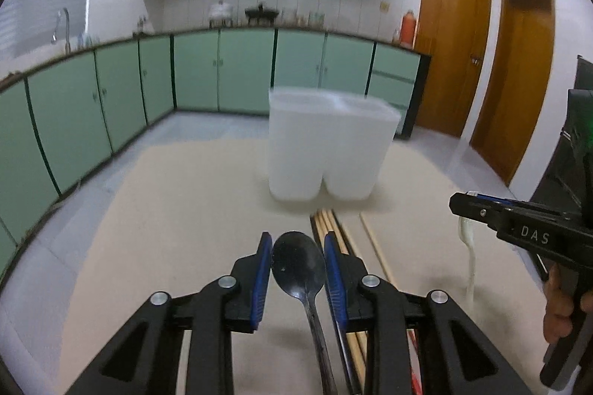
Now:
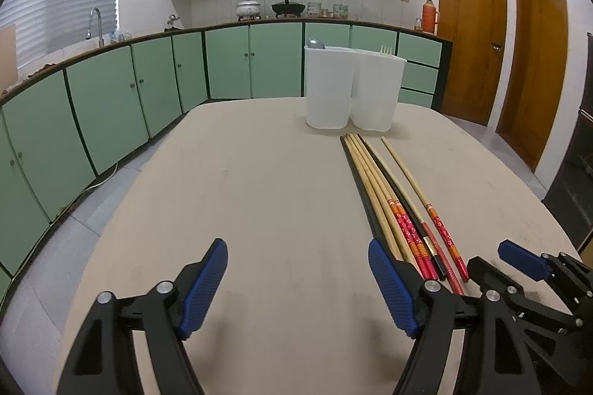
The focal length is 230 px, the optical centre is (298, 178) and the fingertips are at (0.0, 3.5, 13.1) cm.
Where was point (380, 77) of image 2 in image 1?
[362, 140]
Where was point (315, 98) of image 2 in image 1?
[280, 163]
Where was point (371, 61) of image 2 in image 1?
[353, 123]
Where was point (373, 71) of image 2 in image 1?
[355, 134]
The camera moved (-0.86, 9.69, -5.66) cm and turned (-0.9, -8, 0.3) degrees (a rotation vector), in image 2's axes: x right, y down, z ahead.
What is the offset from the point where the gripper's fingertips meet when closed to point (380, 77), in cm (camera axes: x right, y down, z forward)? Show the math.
Match in image 1: (362, 140)
Lens distortion: too large to triangulate
Depth ≈ 28.8 cm
Right of the camera ≈ 11.6 cm
Down from the camera ≈ -14.4 cm
From the fingertips = (right, down, depth) - fingertips = (11.6, -14.4, 28.8) - (0.0, 3.5, 13.1) = (11.6, -17.9, 15.7) cm
If I closed now, would that point be between the fingertips? no
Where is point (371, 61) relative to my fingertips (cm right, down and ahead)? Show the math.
Match in image 1: (353, 123)
Lens distortion: too large to triangulate
Depth ≈ 27.4 cm
Right of the camera ≈ 10.1 cm
Down from the camera ≈ -16.2 cm
From the fingertips = (right, down, depth) - fingertips = (10.1, -16.2, 27.4) - (0.0, 3.5, 13.1) = (10.1, -19.7, 14.3) cm
If I closed now, would that point be between the fingertips? no
